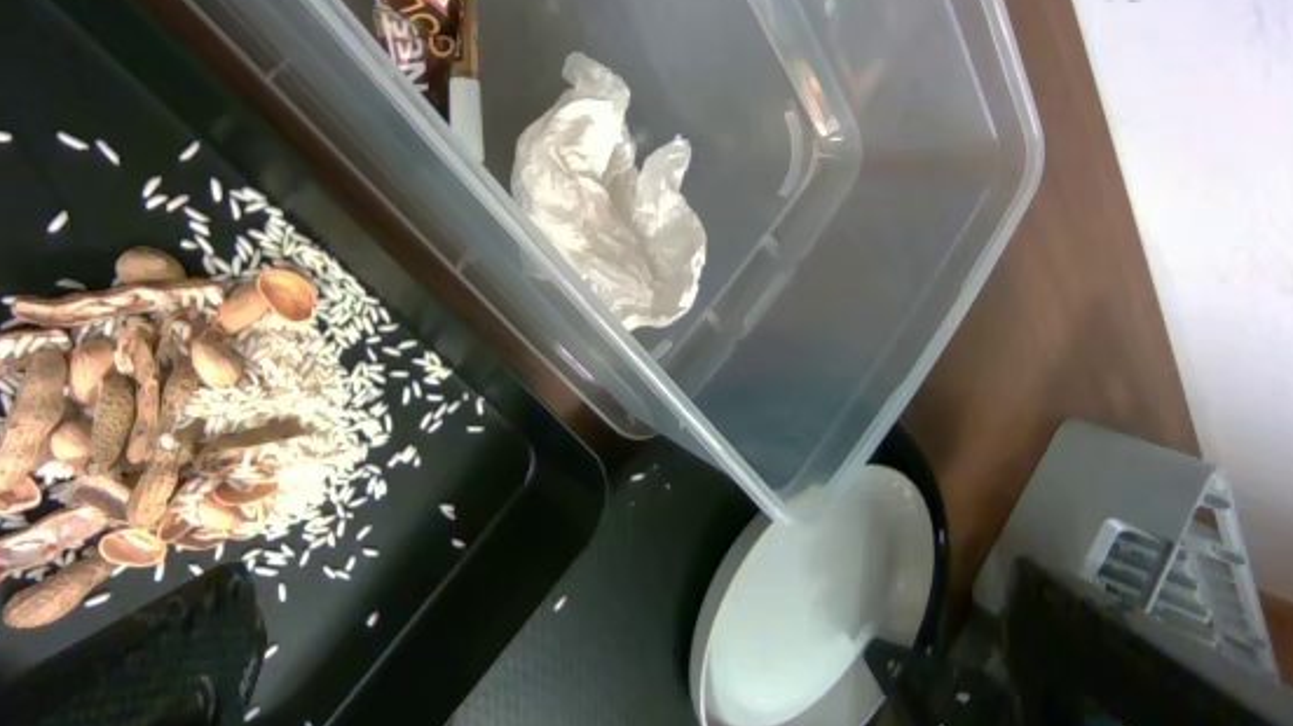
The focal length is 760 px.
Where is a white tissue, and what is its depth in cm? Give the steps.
Location: (612, 211)
Edge pixels: (546, 115), (698, 280)
Size in the image = √((698 - 546)² + (280 - 115)²) = 224 px
True size ≈ 7.3 cm
Distance = focal length × true size / size in the image = 760 × 7.3 / 224 = 24.8 cm
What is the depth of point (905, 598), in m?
0.486
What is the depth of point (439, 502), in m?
0.288
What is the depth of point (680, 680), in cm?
38.8
